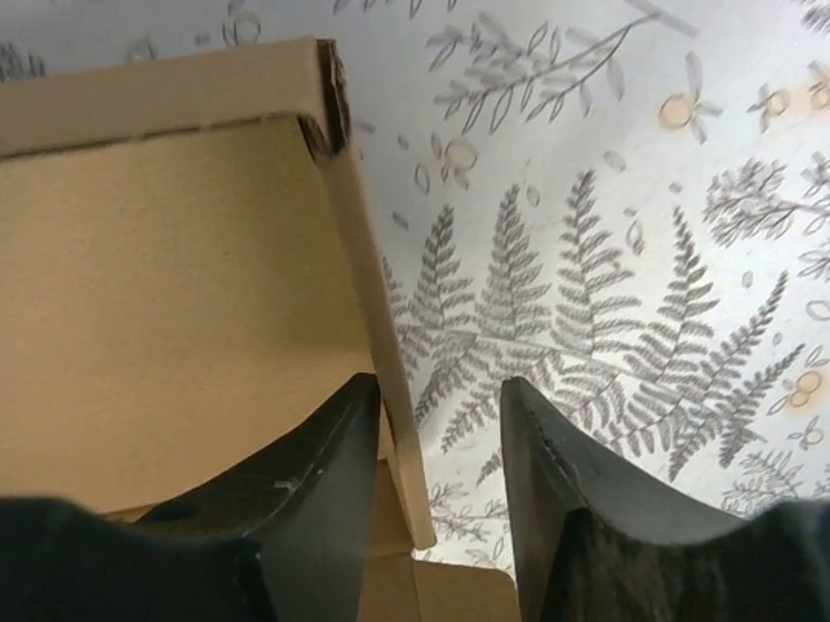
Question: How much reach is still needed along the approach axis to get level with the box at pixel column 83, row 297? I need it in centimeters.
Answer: 1.8cm

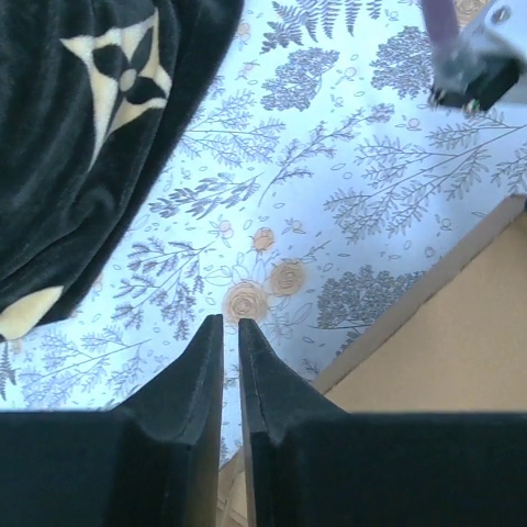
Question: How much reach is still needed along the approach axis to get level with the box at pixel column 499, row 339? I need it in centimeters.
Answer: 6.7cm

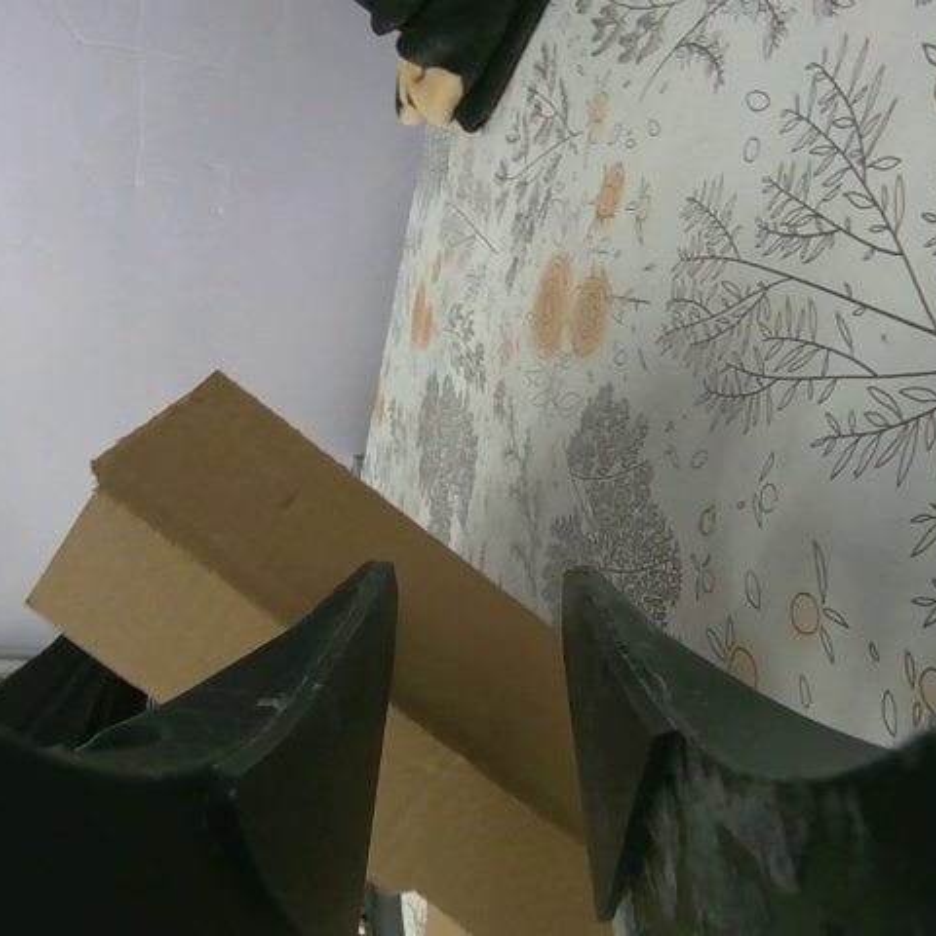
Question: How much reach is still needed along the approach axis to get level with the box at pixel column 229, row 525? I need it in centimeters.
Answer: 1.0cm

